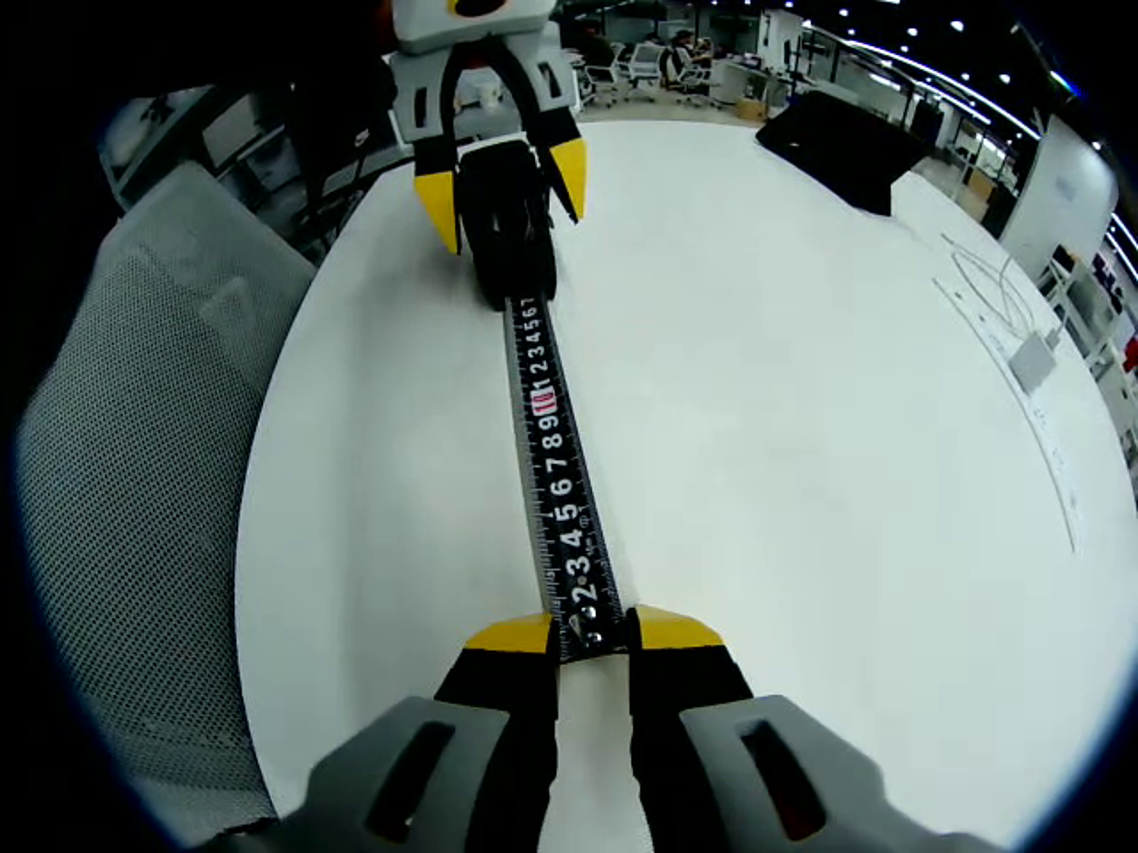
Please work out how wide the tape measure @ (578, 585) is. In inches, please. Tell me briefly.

It's about 1.0 inches across.

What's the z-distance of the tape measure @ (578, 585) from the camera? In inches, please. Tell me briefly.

The camera is 4.8 inches from the tape measure @ (578, 585).

